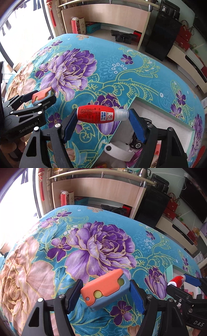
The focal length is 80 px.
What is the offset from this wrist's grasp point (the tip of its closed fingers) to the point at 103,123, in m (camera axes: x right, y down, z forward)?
(0.000, 0.041, 0.035)

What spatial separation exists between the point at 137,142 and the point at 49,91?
0.699 feet

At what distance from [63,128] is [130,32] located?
1.58m

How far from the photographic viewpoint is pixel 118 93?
7.73 inches

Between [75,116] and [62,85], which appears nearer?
[75,116]

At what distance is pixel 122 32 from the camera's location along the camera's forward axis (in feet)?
3.10

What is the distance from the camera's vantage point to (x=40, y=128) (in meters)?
0.14

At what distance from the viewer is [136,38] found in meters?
0.98

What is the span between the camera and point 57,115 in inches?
6.42

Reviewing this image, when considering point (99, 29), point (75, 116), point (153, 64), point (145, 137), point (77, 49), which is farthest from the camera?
point (99, 29)

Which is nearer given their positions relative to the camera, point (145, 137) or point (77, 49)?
point (145, 137)

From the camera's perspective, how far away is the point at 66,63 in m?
0.24

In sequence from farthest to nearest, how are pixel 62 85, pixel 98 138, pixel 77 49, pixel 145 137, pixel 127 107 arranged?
pixel 77 49 > pixel 62 85 > pixel 127 107 > pixel 98 138 > pixel 145 137

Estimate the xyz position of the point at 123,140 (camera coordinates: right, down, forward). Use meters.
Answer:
(0.045, 0.112, 0.141)

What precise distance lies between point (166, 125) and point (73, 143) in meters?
0.24

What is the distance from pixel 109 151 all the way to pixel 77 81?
18.5 cm

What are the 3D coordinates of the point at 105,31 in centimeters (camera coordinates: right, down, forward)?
(4.3, -114.0, 126.3)

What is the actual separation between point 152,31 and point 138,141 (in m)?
1.16

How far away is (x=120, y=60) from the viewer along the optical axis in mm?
243

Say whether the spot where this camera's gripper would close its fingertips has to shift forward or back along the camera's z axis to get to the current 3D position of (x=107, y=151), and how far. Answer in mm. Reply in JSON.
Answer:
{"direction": "back", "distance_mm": 27}

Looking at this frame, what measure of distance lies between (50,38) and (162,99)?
2058 millimetres

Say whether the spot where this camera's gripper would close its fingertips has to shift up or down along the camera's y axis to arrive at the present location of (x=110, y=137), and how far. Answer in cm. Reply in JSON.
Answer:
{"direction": "down", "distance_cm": 7.0}

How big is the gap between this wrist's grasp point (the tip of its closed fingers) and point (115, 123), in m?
0.06

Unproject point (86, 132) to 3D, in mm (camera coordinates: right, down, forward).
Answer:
(-35, 94, 153)

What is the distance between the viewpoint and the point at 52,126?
0.15 meters

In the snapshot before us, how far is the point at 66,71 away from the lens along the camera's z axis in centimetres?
22.7

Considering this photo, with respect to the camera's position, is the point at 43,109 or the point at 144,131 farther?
the point at 43,109
